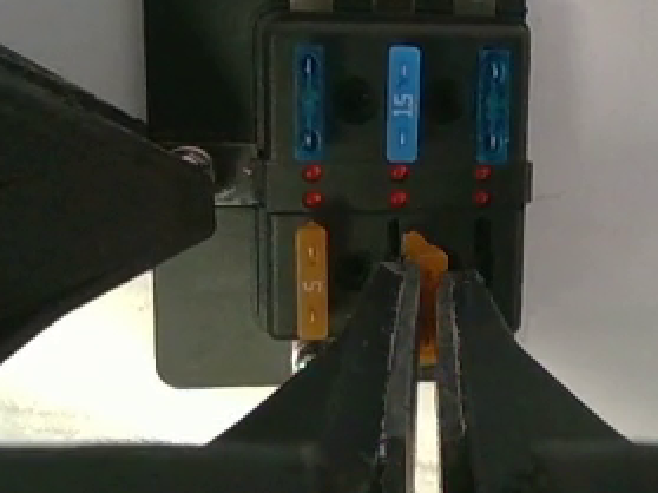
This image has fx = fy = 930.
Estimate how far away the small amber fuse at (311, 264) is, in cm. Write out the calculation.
Actual size ≈ 2.0 cm
Endpoints: (310, 222), (314, 340)
Apparent size = sqrt((314 - 310)^2 + (340 - 222)^2) = 118 px
Distance = focal length * actual size / apparent size = 930 * 2.0 / 118 = 15.8 cm
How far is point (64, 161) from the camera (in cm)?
13.1
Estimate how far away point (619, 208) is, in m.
0.189
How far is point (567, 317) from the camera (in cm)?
19.2
